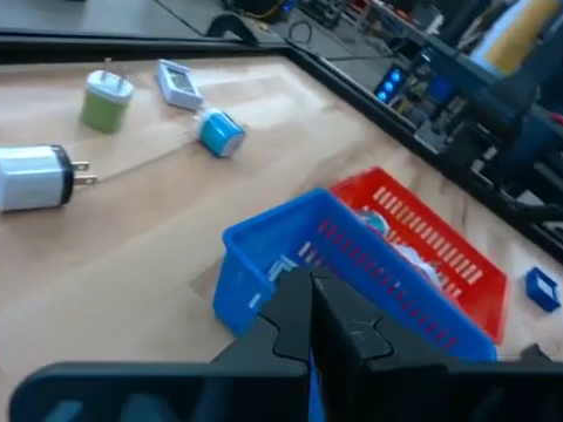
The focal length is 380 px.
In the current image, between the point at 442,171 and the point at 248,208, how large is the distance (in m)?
0.466

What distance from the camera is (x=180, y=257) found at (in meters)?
0.238

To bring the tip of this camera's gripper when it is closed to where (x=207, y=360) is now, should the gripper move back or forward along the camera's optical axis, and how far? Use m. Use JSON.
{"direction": "forward", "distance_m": 0.088}

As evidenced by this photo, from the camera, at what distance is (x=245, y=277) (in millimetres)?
186

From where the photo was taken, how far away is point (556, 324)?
44.6 cm

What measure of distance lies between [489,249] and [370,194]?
0.256 m

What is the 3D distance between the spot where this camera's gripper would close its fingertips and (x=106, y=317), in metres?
0.127

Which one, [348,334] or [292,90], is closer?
[348,334]

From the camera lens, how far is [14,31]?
0.976 feet

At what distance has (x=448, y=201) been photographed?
0.570 m

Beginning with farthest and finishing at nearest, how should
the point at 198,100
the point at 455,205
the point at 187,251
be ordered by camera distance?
the point at 455,205, the point at 198,100, the point at 187,251

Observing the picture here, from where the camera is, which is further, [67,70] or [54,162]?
[67,70]

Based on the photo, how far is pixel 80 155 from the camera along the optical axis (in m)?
0.258

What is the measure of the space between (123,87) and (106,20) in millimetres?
2588

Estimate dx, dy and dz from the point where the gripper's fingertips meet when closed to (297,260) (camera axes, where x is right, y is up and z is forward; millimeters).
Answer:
(4, -17, 176)

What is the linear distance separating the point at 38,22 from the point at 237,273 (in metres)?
2.406

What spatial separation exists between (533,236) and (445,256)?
1.287ft

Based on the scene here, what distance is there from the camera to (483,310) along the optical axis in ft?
0.965

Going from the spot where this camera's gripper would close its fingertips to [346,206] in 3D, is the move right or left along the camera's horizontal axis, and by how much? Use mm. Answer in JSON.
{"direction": "right", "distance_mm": 37}

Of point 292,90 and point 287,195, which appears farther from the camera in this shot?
point 292,90

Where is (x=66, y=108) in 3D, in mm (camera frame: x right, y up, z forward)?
(-165, 79, 287)

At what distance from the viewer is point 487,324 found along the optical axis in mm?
268

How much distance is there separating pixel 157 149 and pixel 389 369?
0.949 ft

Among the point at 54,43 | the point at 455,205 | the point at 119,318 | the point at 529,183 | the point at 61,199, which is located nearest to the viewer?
the point at 119,318

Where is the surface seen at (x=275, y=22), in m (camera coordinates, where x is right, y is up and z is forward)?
(-0.075, 2.111, 4.259)

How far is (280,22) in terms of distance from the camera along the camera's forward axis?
4.354 metres

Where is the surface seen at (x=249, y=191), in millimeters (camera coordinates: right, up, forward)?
(-28, 17, 329)
